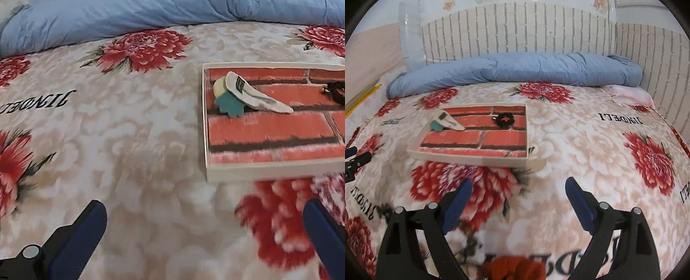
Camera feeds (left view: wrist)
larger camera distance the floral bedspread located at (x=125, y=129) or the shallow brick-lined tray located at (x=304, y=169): floral bedspread
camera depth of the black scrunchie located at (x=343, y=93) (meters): 0.35
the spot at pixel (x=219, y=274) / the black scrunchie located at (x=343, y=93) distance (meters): 0.37
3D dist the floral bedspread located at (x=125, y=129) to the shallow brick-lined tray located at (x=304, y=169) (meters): 0.27
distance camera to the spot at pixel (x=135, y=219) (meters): 0.27
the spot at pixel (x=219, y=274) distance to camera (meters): 0.21
